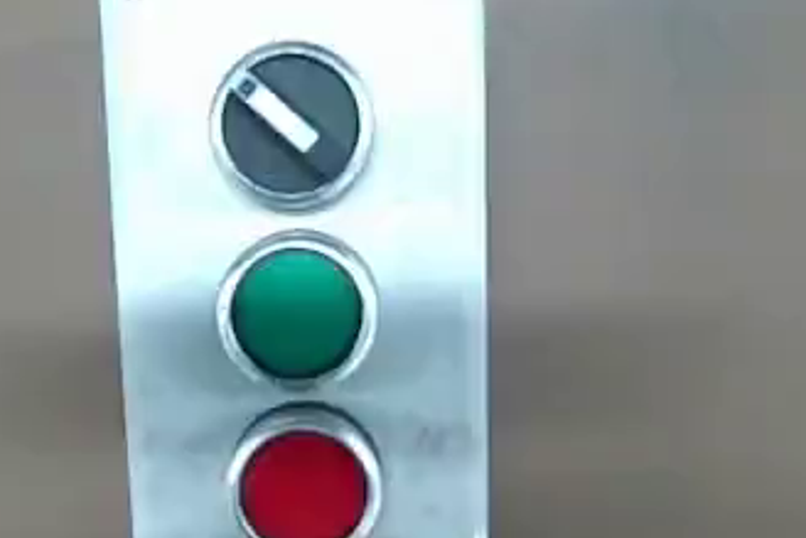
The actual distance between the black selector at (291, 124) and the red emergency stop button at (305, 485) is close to 2.6 inches.
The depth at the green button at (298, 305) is 6.8 inches.
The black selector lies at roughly 6.4 inches from the camera.
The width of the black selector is 1.0 inches.
